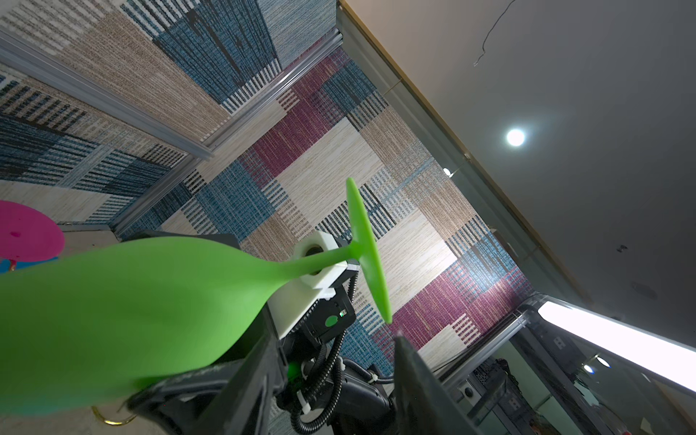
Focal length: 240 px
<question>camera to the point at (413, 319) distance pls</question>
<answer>About 77.2 centimeters</answer>
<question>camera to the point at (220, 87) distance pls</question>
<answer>About 66.2 centimeters</answer>
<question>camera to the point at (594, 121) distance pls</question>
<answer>About 139.8 centimeters</answer>
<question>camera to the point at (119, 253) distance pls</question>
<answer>About 11.6 centimeters</answer>
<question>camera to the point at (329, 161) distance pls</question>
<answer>About 79.8 centimeters</answer>
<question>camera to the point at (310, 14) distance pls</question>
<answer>About 66.8 centimeters</answer>
